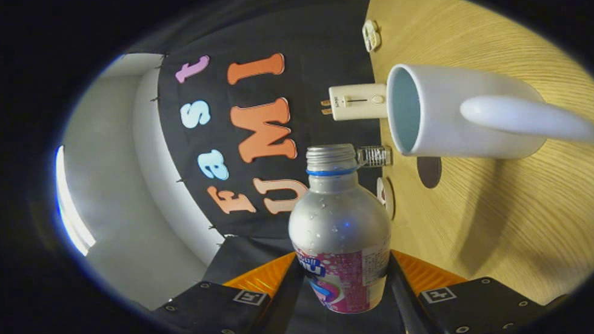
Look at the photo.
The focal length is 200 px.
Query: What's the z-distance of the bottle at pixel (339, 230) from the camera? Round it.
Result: 9 centimeters
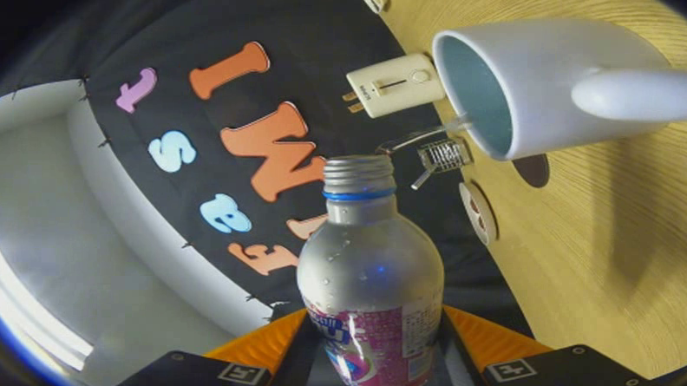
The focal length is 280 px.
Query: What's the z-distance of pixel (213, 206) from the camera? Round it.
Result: 122 centimeters
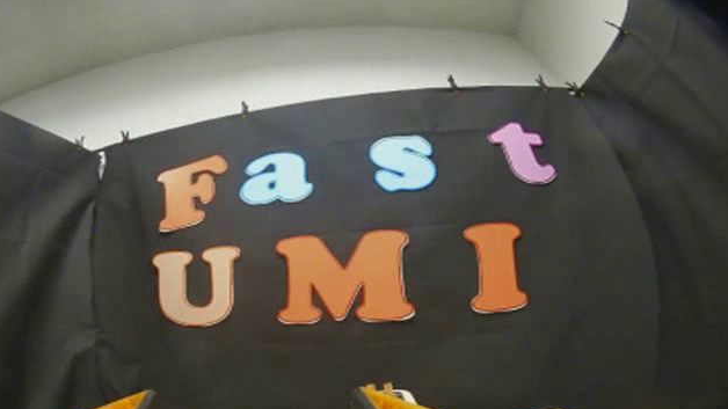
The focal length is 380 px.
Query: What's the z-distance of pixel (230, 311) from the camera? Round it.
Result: 117 centimeters
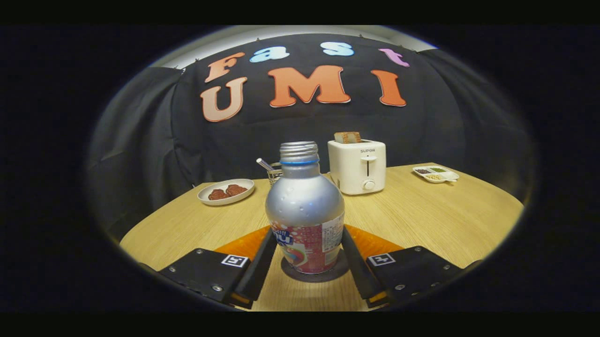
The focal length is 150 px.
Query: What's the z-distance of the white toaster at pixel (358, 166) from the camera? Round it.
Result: 39 centimeters
